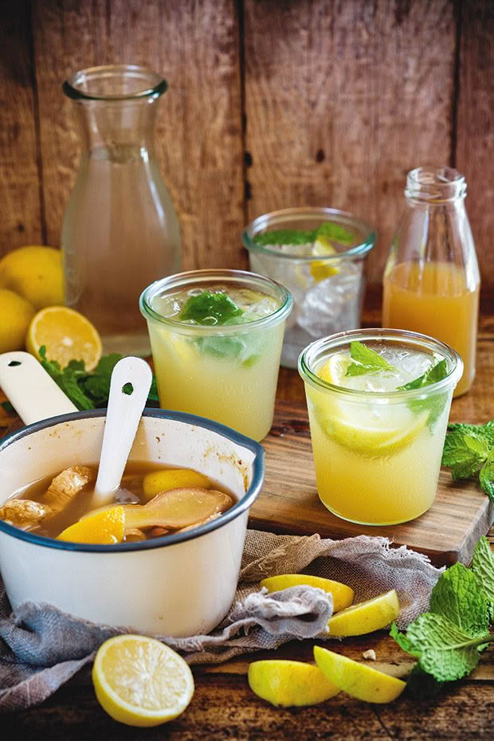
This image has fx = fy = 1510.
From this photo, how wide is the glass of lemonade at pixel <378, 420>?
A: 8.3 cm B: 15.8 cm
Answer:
A: 8.3 cm
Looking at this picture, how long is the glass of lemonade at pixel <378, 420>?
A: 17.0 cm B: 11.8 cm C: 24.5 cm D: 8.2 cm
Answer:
B: 11.8 cm
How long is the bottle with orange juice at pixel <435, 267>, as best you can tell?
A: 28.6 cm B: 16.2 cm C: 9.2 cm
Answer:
B: 16.2 cm
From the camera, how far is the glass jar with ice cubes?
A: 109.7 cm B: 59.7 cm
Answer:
A: 109.7 cm
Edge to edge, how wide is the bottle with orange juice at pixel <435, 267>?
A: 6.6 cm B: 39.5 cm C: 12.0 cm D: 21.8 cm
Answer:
A: 6.6 cm
